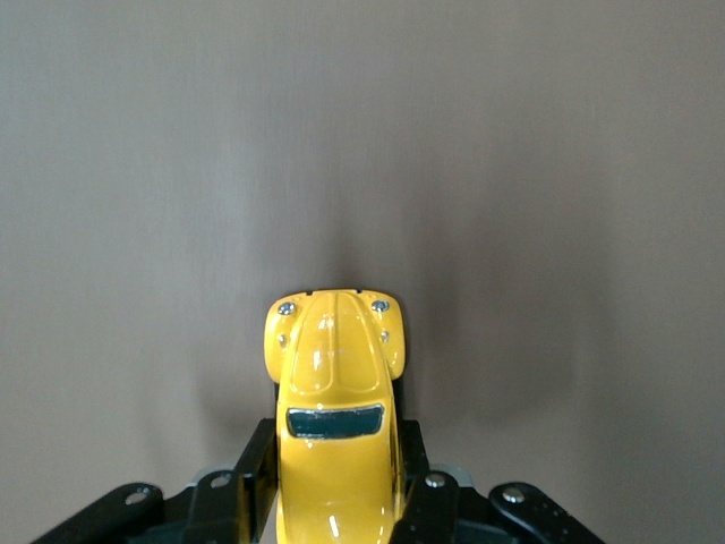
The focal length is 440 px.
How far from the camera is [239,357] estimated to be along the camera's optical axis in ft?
0.525

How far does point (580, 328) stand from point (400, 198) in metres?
0.083

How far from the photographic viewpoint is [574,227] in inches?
6.37

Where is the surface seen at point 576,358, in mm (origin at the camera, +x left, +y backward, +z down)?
(-79, -165, 31)

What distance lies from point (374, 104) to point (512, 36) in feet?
0.183

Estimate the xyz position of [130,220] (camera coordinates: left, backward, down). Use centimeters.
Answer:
(8.4, -15.6, -2.0)

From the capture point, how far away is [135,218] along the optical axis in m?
0.156

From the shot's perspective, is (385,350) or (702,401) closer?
(385,350)

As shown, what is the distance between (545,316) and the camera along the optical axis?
0.536 ft

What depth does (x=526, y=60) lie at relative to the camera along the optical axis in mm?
158

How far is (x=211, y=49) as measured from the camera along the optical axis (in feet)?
0.503

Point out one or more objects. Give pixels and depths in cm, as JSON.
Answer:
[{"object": "car", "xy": [333, 374], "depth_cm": 13.2}]

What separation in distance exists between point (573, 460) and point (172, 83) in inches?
8.00

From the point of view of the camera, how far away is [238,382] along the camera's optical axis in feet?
0.527

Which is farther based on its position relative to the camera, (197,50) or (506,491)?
(197,50)

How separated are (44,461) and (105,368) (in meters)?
0.041

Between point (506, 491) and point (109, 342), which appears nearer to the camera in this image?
point (506, 491)

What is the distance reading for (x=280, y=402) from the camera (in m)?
0.136
